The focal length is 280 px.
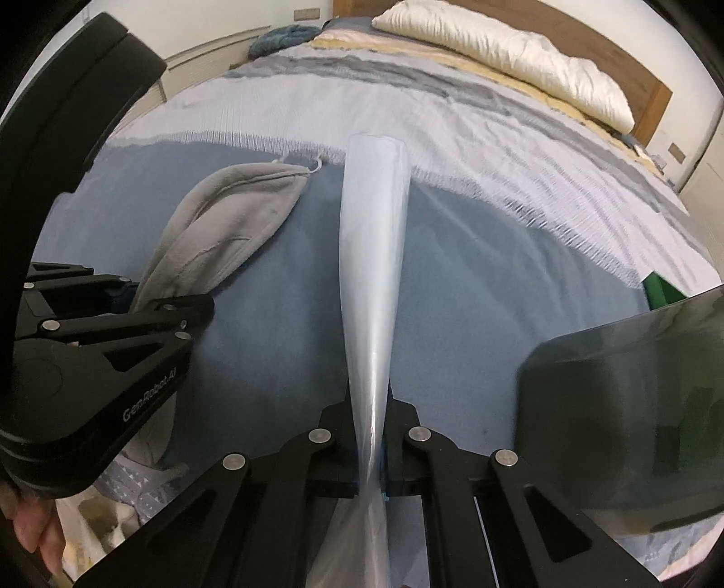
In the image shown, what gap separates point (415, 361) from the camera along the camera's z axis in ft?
0.460

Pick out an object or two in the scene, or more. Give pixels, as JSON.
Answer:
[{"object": "dark translucent box", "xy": [633, 407]}, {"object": "long clear plastic bag", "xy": [375, 235]}]

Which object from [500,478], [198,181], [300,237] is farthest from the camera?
[198,181]

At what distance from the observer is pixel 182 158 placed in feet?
0.744

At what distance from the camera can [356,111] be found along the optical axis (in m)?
0.291

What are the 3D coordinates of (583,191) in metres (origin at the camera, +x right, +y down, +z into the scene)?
(0.275, -0.152, 0.256)

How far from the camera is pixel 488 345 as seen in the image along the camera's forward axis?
147 mm

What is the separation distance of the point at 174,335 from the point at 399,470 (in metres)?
0.110

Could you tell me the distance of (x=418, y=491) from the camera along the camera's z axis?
66 millimetres

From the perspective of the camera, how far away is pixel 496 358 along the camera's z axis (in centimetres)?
14.4

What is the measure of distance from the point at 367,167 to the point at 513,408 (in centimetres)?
14.4

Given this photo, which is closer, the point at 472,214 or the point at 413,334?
the point at 413,334

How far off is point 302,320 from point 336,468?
90 mm

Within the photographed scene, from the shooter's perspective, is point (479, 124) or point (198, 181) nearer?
point (198, 181)

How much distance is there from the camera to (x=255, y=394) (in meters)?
0.125

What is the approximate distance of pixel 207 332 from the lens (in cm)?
13.8

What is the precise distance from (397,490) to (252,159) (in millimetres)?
272

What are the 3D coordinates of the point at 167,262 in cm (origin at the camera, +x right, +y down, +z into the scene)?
(-10.9, -2.6, 12.3)
